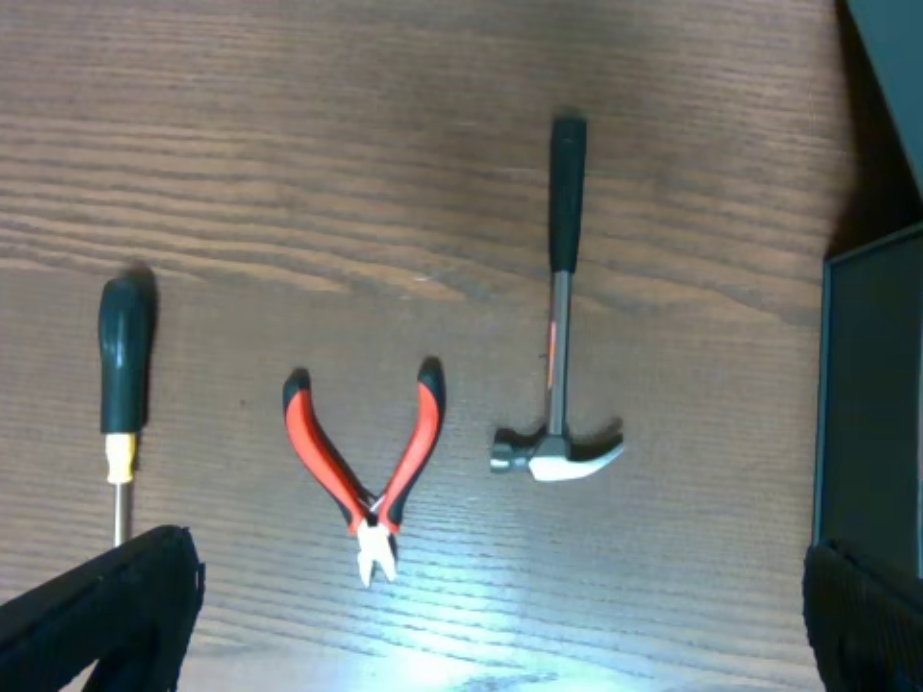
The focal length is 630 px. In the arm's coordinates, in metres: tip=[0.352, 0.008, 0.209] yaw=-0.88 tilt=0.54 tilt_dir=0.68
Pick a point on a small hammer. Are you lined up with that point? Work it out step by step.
Small hammer: at (558, 460)
Where the gripper would land: (498, 451)
Gap right in the picture ≈ 0.029 m
Gap up in the picture ≈ -0.003 m
Picture right, in the arm's axes = (cos(yaw), sin(yaw)) = (cos(-0.88), sin(-0.88)) = (0.637, -0.771)
Picture up, in the arm's axes = (-sin(yaw), cos(yaw)) = (0.771, 0.637)
Move = gap right × picture right + gap up × picture up = 0.029 × (0.637, -0.771) + (-0.003) × (0.771, 0.637) = (0.016, -0.024) m
Target = tip + move = (0.352, 0.008) + (0.016, -0.024) = (0.368, -0.016) m
Length of the move = √(0.016² + (-0.024)²) = 0.029 m
Lined up (within 0.02 m)? 0.029 ≥ 0.02, so no
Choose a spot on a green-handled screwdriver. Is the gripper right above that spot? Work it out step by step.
Green-handled screwdriver: at (125, 308)
Where the gripper would land: (498, 451)
Gap right in the picture ≈ -0.182 m
Gap up in the picture ≈ 0.067 m
Picture right, in the arm's axes = (cos(yaw), sin(yaw)) = (cos(-0.88), sin(-0.88)) = (0.637, -0.771)
Picture up, in the arm's axes = (-sin(yaw), cos(yaw)) = (0.771, 0.637)
Move = gap right × picture right + gap up × picture up = -0.182 × (0.637, -0.771) + 0.067 × (0.771, 0.637) = (-0.064, 0.183) m
Target = tip + move = (0.352, 0.008) + (-0.064, 0.183) = (0.288, 0.191) m
Length of the move = √((-0.064)² + 0.183²) = 0.194 m
Lined up (within 0.02 m)? 0.194 ≥ 0.02, so no
